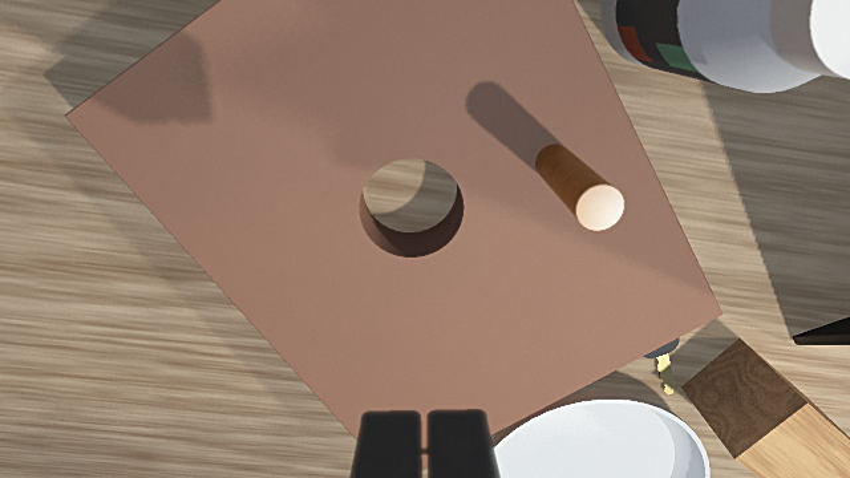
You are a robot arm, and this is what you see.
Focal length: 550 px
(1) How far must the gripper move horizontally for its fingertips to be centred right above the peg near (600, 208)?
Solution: Around 55 millimetres
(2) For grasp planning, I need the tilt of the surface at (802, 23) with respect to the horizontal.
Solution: Around 90 degrees
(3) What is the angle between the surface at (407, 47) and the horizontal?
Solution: Around 0 degrees
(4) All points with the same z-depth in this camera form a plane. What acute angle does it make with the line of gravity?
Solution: Around 67 degrees
